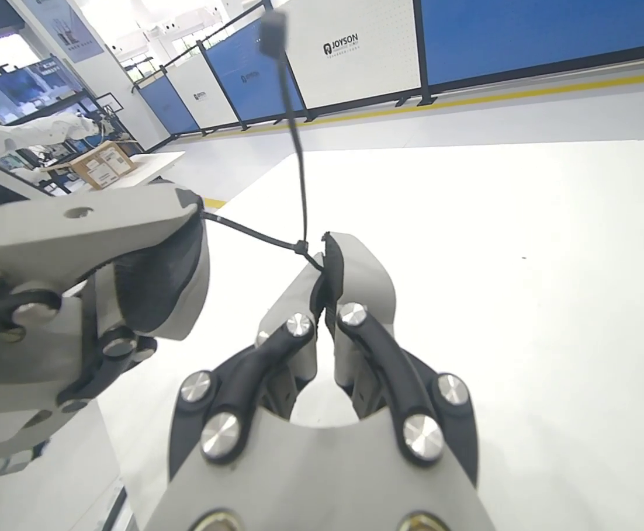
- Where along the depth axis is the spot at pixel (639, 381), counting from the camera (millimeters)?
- 162 millimeters
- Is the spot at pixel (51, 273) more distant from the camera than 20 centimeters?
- no
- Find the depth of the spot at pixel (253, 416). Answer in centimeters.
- 6.5 centimeters
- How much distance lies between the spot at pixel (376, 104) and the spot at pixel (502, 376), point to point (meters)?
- 2.657 meters
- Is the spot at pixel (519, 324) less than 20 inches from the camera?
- yes
